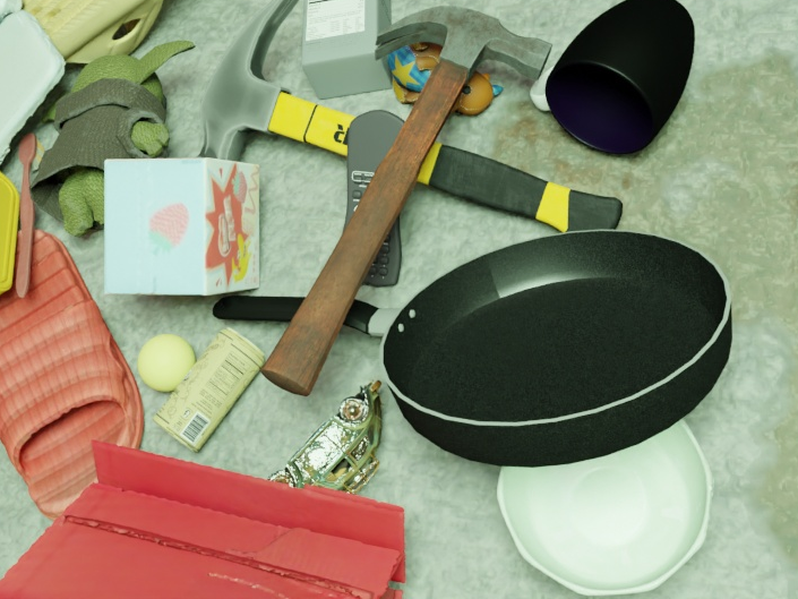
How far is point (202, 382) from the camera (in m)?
0.690
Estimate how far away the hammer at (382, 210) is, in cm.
67.1
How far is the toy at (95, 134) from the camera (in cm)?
81.7
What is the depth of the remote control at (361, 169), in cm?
73.1
